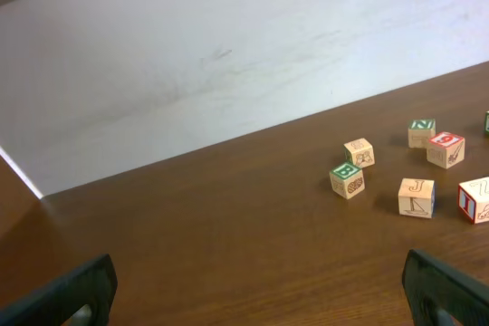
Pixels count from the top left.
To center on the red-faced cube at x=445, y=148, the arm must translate right.
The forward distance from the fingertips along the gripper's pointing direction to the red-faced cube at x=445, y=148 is 252 millimetres.
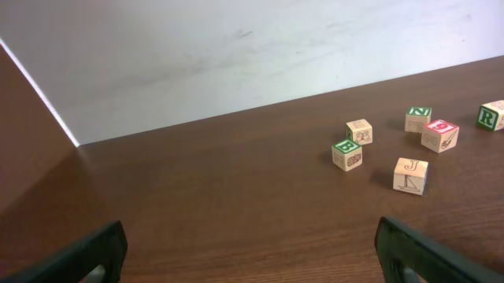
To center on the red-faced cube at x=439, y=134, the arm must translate right.
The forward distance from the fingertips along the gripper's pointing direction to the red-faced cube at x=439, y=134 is 236 millimetres.
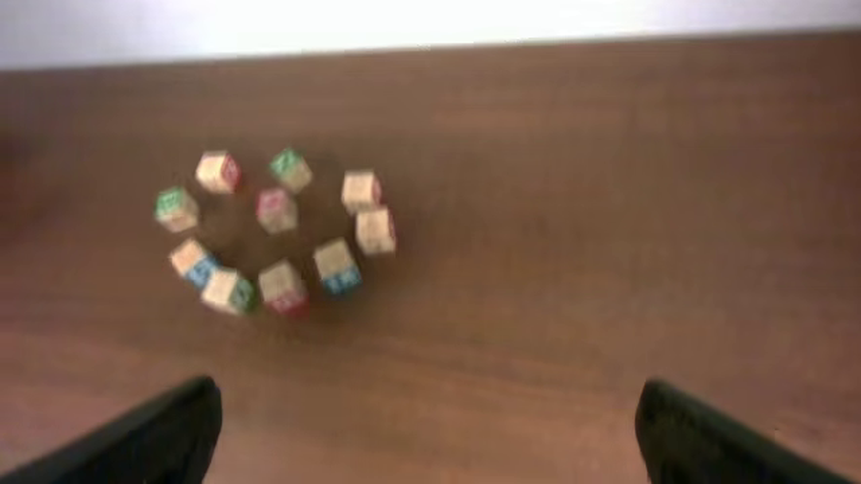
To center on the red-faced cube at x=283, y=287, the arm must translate left.
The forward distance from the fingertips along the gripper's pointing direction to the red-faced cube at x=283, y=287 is 271 millimetres.
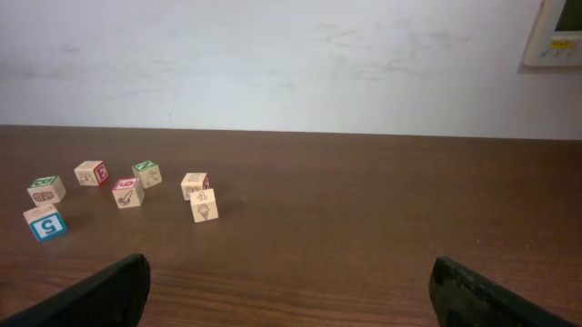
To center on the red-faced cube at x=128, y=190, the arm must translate left.
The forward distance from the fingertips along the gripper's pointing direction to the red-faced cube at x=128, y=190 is 278 millimetres.
